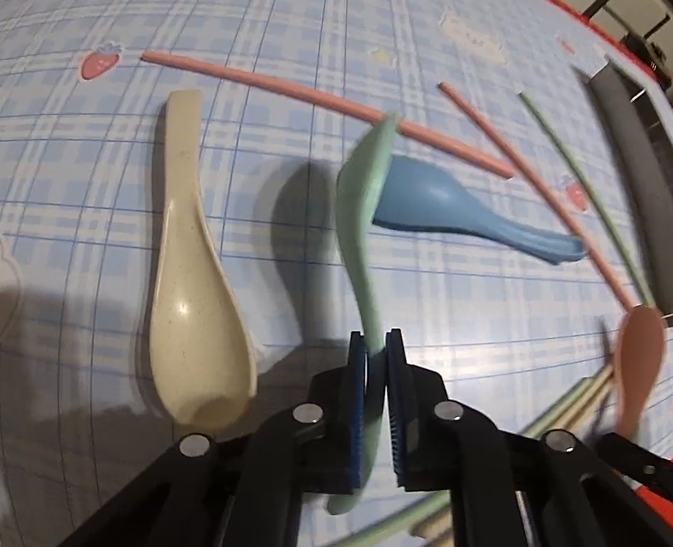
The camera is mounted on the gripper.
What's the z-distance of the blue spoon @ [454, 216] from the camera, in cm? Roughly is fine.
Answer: About 16 centimetres
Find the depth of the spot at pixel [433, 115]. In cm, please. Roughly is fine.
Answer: About 19 centimetres
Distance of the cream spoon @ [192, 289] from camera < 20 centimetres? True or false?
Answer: True
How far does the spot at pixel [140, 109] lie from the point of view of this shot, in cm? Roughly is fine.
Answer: About 15 centimetres
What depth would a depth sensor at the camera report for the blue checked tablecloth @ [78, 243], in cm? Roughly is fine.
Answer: About 12 centimetres
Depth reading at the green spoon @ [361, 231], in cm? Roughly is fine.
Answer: About 11 centimetres
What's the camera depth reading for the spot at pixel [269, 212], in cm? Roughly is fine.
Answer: About 15 centimetres
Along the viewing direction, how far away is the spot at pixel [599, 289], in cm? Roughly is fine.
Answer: About 20 centimetres
